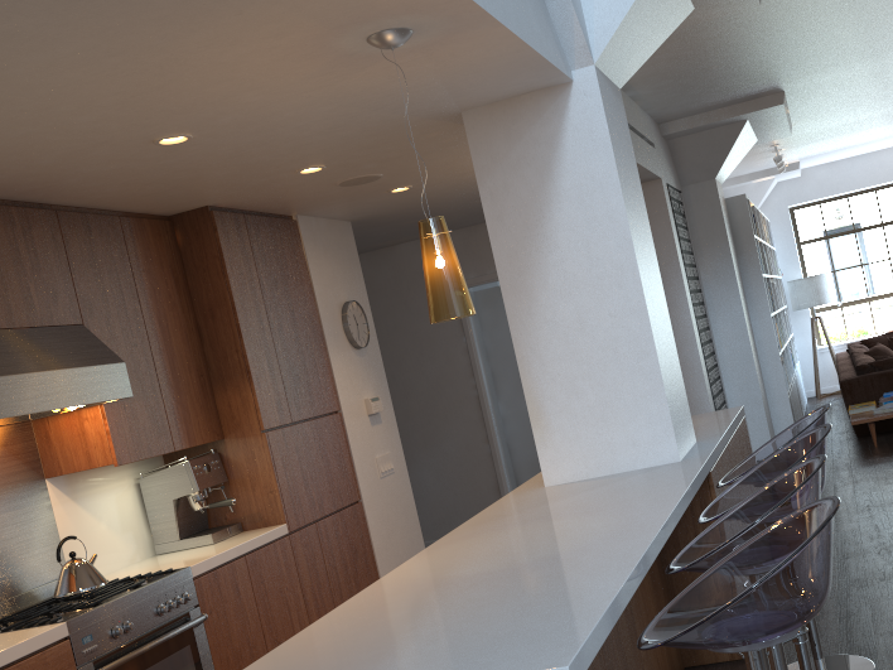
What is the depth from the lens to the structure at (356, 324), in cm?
689.8
